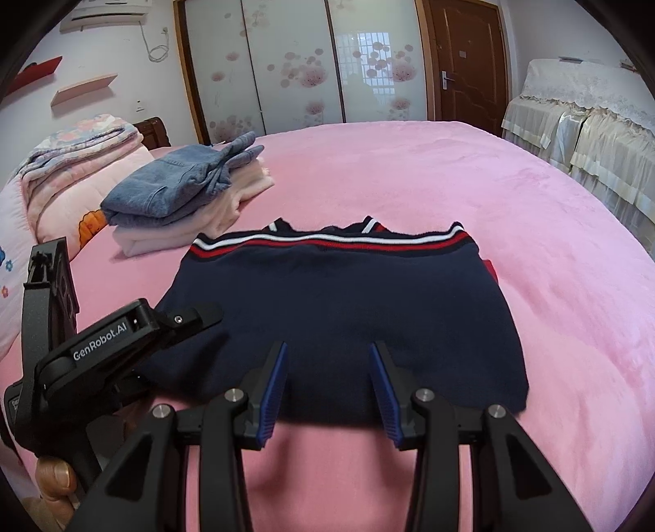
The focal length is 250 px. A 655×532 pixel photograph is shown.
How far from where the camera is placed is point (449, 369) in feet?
0.42

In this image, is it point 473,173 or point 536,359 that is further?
point 473,173

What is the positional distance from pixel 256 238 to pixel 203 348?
0.14 m

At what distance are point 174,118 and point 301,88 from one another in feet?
3.66

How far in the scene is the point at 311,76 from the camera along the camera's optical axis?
149.9 centimetres

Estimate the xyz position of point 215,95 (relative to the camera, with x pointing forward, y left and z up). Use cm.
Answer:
(164.1, 103.4, 169.7)

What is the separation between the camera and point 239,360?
6.18 inches

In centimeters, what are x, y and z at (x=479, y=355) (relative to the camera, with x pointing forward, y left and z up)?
(13.0, -9.3, -4.6)

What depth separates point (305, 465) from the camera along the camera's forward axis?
11.0cm

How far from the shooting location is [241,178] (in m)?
0.42

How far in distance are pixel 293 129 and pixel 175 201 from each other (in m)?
1.95

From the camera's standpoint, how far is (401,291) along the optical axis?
0.18m

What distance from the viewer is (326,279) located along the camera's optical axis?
204mm

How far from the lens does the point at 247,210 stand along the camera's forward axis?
40.6cm

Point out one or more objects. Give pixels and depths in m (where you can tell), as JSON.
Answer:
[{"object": "bed", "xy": [552, 254]}, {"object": "folded sweater", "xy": [339, 315], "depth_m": 0.174}]

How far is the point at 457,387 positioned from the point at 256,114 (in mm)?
2352

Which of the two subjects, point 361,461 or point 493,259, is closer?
point 361,461

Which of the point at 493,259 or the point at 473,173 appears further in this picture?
the point at 473,173
